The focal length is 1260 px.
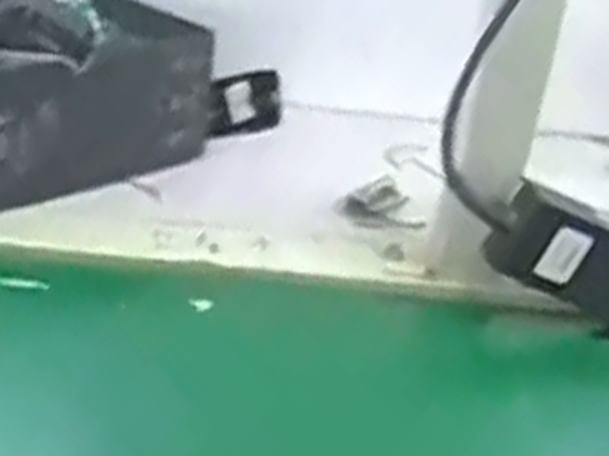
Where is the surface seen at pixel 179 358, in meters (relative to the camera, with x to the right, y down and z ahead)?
(-0.071, 0.074, 0.708)

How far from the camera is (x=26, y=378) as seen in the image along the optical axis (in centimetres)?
71.0

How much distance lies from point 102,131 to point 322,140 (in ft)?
1.03

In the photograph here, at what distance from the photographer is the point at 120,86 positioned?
779 millimetres

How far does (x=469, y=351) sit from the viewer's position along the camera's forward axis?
72.1 cm

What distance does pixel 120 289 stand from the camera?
0.70 m

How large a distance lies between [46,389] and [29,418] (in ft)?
0.07

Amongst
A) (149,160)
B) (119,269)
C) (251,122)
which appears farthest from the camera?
(251,122)

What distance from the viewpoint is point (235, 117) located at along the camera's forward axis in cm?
96.9

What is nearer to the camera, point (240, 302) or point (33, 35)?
point (240, 302)

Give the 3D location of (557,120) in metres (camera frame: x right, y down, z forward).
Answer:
(0.214, -0.091, 1.102)

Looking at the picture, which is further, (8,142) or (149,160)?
(149,160)

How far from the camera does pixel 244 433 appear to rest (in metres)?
0.73

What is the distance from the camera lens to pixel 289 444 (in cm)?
72.7

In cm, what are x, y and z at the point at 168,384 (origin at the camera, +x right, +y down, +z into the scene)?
(-7.8, 8.9, 71.2)

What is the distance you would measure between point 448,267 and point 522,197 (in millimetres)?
61

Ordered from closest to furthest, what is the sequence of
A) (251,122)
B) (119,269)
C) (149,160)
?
(119,269)
(149,160)
(251,122)

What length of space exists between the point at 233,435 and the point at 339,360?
0.08m

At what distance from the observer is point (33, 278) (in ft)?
2.26

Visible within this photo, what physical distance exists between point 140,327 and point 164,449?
7.8cm

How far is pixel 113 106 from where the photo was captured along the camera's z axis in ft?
2.57

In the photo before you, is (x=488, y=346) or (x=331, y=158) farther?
(x=331, y=158)

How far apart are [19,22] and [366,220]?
264 millimetres
